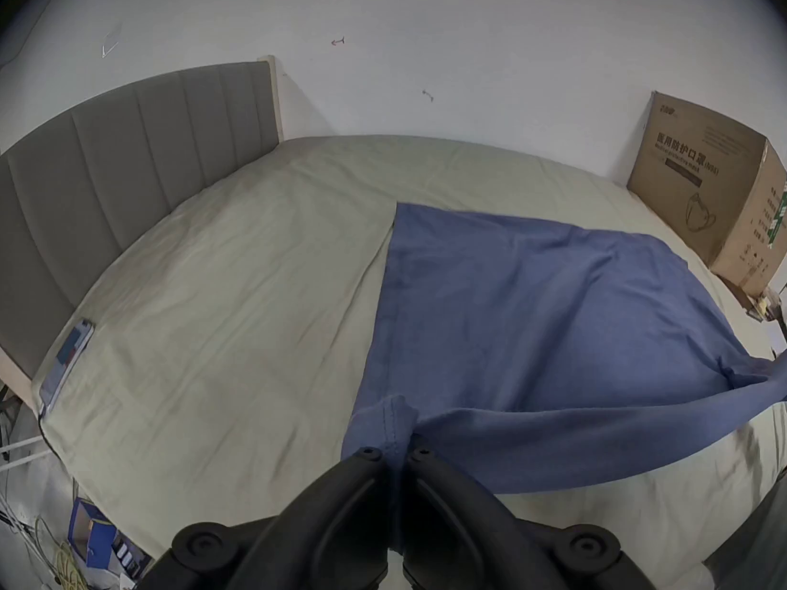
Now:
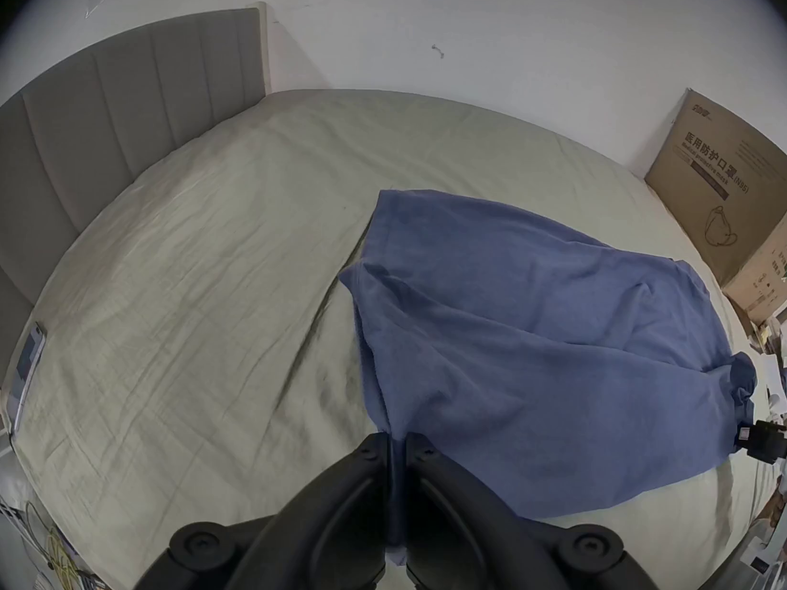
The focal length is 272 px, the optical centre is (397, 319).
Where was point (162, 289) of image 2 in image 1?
[221, 284]
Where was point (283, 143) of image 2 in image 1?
[307, 180]
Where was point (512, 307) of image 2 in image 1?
[503, 280]
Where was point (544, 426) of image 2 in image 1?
[539, 355]
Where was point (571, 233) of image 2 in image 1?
[549, 230]
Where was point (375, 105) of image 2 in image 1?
[378, 147]
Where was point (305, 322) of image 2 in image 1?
[348, 297]
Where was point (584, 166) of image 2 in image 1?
[565, 182]
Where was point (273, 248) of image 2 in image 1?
[315, 252]
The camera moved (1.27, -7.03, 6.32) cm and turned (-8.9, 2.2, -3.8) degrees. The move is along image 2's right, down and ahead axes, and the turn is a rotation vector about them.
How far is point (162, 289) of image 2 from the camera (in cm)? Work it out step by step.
Same point in image 1: (221, 284)
Lens distortion: too large to triangulate
Depth by eye ≈ 20.3 cm
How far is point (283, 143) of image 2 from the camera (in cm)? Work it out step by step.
Same point in image 1: (307, 180)
Lens distortion: too large to triangulate
Depth by eye ≈ 38.3 cm
